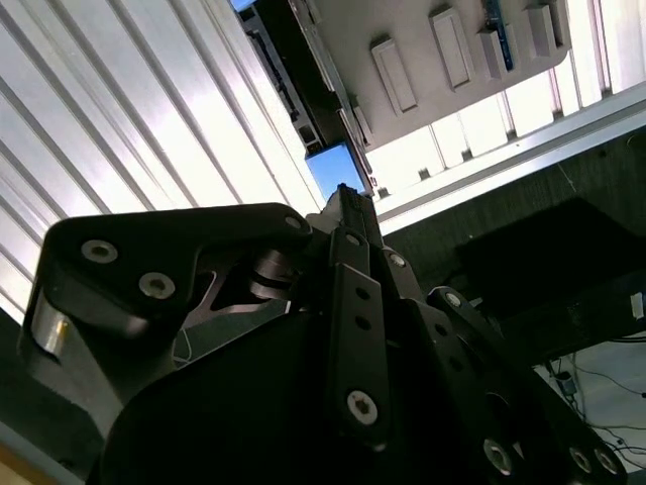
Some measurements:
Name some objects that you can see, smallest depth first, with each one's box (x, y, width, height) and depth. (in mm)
1. blue block: [306, 143, 59, 56]; 188 mm
2. blue pen: [482, 0, 32, 71]; 275 mm

